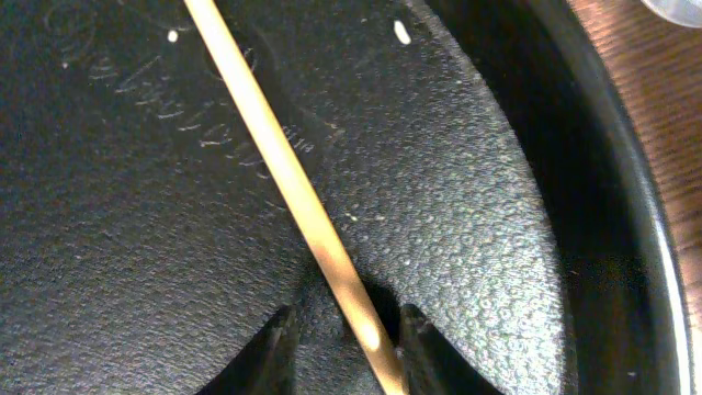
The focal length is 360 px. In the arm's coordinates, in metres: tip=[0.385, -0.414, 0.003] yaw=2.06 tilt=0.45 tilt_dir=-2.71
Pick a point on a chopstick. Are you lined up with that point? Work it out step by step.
Chopstick: pixel (286, 170)
Going straight down, the gripper lands at: (347, 322)
Gap right in the image ≈ -0.017 m
Gap up in the image ≈ 0.041 m
Image right, in the arm's axes = (cos(yaw), sin(yaw)) = (cos(2.06), sin(2.06)) = (-0.470, 0.883)
Image up, in the arm's axes = (-sin(yaw), cos(yaw)) = (-0.883, -0.470)
Move = gap right * image right + gap up * image up = -0.017 * (-0.470, 0.883) + 0.041 * (-0.883, -0.470) = (-0.028, -0.034) m
New position = tip + move = (0.385, -0.414) + (-0.028, -0.034) = (0.357, -0.448) m
Distance to move = sqrt((-0.028)^2 + (-0.034)^2) = 0.044 m
Lined up (within 0.02 m)? 0.044 >= 0.02, so no
